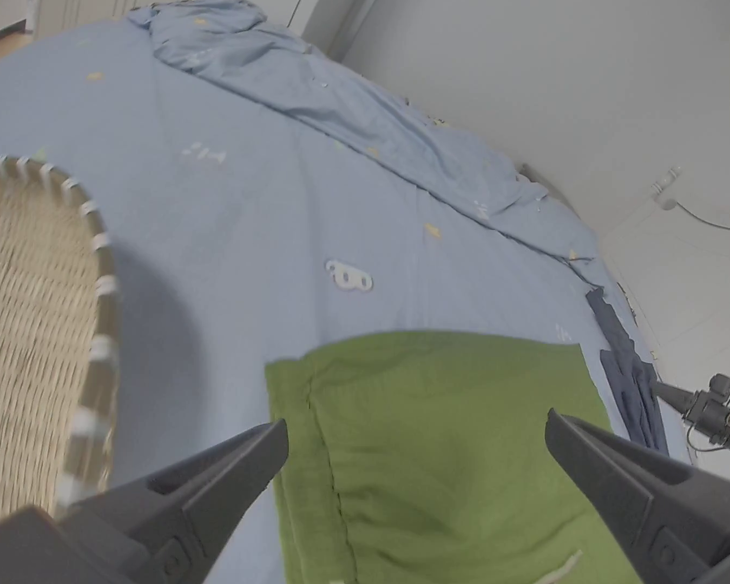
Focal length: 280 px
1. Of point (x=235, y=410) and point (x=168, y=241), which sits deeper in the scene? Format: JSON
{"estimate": "point (x=168, y=241)"}
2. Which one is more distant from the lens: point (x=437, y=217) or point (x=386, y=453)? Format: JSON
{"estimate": "point (x=437, y=217)"}
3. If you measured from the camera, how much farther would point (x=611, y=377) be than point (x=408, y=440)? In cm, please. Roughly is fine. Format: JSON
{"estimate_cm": 23}
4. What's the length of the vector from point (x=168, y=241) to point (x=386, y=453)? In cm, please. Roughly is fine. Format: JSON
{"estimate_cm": 23}
